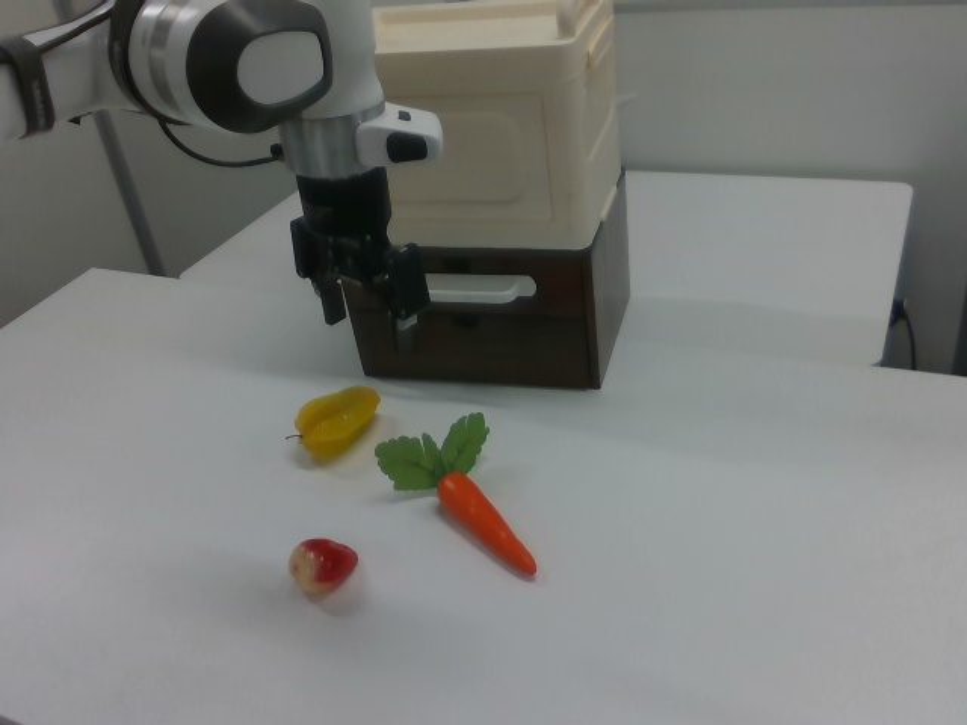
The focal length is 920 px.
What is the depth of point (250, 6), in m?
0.62
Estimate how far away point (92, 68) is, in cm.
66.4
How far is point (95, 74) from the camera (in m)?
0.67
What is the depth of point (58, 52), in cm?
64.0
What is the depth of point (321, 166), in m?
0.73
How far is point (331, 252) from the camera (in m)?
0.80
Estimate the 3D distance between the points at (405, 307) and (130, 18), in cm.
29.8
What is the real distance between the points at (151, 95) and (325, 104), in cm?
12.5
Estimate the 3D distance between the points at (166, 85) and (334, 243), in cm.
21.2
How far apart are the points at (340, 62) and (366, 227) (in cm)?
13.6
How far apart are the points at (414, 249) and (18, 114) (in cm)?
30.6
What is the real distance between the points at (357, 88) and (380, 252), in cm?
13.8
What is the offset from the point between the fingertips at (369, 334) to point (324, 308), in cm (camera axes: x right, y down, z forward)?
-4.4, -2.5, 1.2
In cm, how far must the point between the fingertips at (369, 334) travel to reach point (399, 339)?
5.3
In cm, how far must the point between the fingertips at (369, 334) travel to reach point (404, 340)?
5.8
